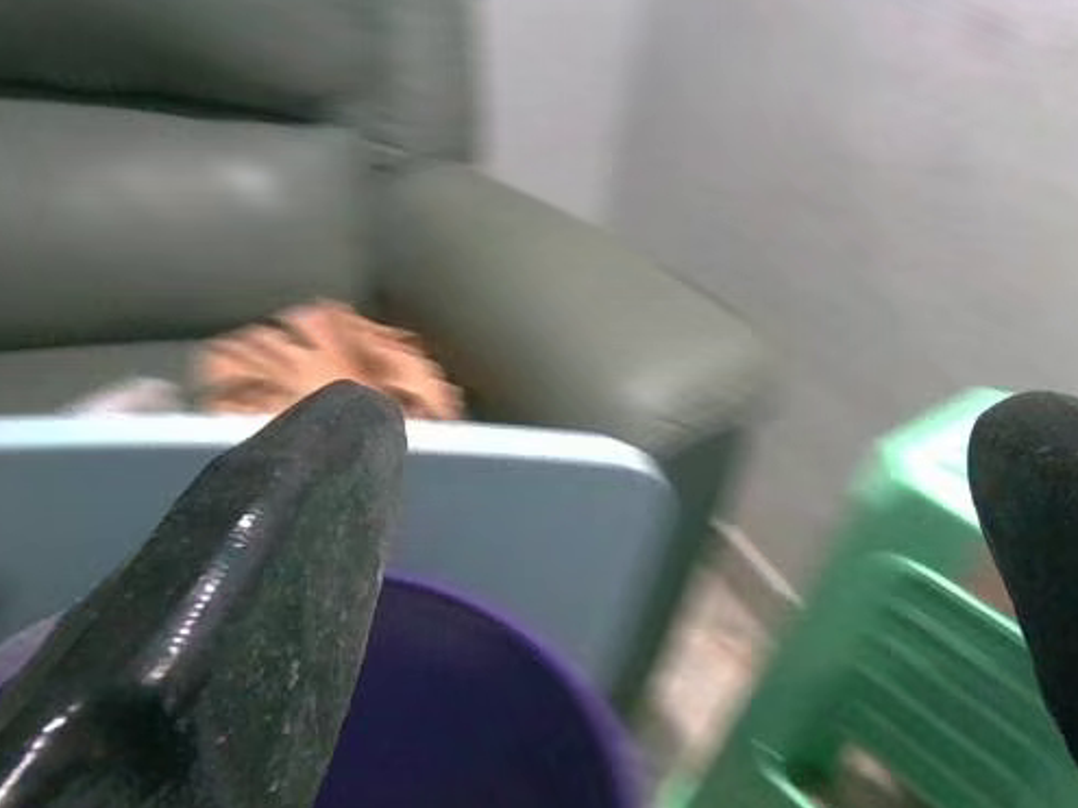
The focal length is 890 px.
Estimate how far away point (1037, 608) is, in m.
0.087
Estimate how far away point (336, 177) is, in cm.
99.0
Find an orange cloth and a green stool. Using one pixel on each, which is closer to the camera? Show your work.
Orange cloth: at (255, 369), depth ≈ 81.5 cm
Green stool: at (933, 776), depth ≈ 68.2 cm
Comparison: 68.2 < 81.5
Answer: green stool
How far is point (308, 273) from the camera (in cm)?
96.1
